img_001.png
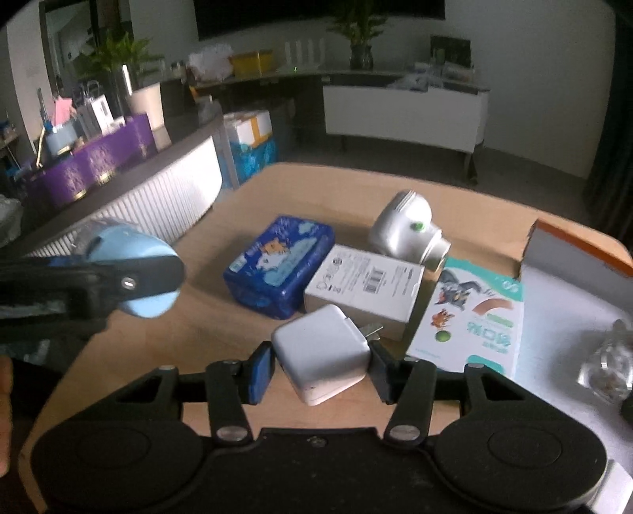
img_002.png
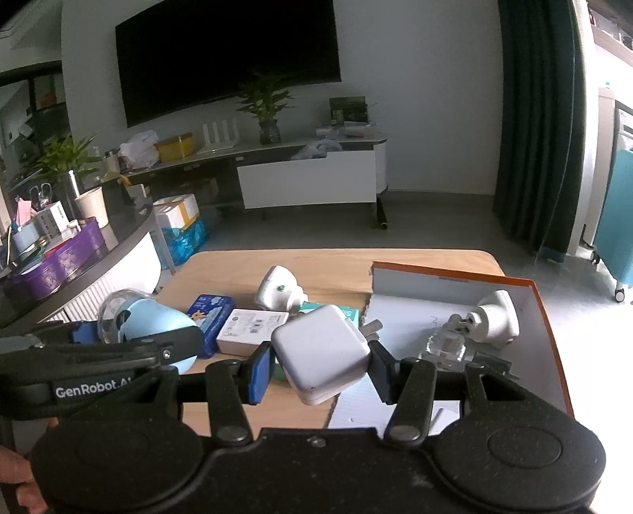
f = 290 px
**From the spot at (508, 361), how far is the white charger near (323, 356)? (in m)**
0.260

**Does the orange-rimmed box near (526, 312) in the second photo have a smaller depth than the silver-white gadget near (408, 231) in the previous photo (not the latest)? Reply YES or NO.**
NO

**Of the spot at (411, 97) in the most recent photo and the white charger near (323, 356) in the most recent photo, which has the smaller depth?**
white charger near (323, 356) in the most recent photo

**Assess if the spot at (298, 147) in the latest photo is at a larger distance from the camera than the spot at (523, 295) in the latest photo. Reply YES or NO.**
YES

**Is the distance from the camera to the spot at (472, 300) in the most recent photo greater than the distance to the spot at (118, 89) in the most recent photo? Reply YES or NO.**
NO

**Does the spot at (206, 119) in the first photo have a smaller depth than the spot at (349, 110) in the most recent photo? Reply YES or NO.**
YES

